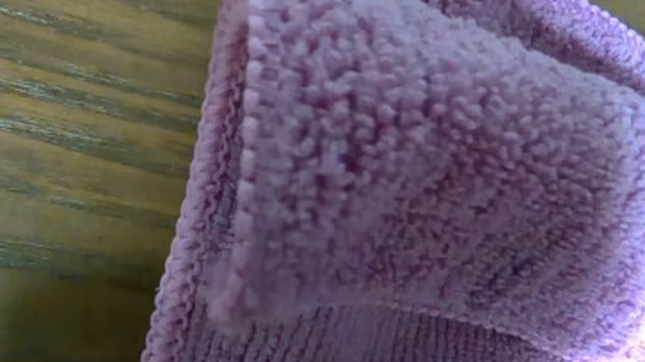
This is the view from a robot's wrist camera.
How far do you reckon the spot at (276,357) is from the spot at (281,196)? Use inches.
roughly 1 inch
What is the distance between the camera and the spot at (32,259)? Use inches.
3 inches or so.
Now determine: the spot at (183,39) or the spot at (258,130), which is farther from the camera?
That's the spot at (183,39).
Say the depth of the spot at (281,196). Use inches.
About 3 inches from the camera.
